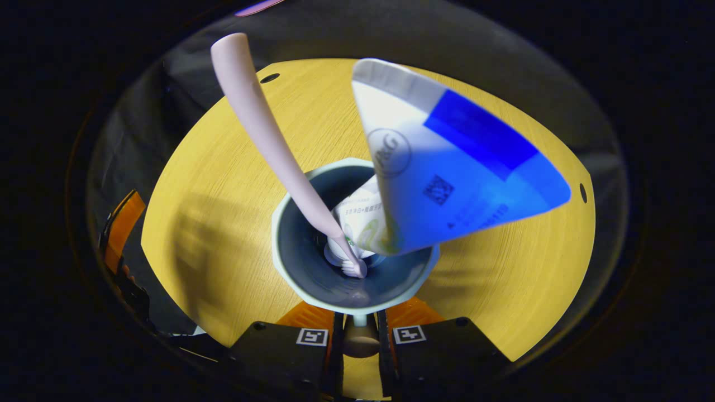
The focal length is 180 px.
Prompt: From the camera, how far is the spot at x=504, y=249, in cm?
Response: 15.0

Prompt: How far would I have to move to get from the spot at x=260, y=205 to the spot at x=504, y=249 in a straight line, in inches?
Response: 11.4

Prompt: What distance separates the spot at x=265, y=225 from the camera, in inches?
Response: 7.1

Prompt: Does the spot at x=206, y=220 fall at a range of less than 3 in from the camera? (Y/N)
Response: N

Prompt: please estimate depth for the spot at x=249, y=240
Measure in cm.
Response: 17.5

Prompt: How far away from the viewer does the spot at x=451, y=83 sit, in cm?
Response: 24.0

